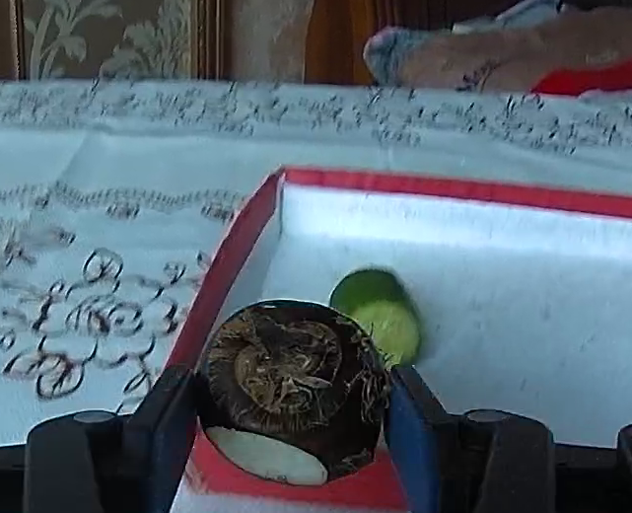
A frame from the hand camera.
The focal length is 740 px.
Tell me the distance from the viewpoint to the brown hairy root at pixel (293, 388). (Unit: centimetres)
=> 14.0 centimetres
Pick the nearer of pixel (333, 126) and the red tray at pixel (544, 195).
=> the red tray at pixel (544, 195)
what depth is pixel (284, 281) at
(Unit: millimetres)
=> 334 millimetres
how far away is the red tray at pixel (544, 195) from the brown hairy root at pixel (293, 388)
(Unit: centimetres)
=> 26.3 centimetres
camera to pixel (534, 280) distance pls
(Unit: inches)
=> 13.5 inches
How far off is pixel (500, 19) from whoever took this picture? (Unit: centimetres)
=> 141.6 centimetres
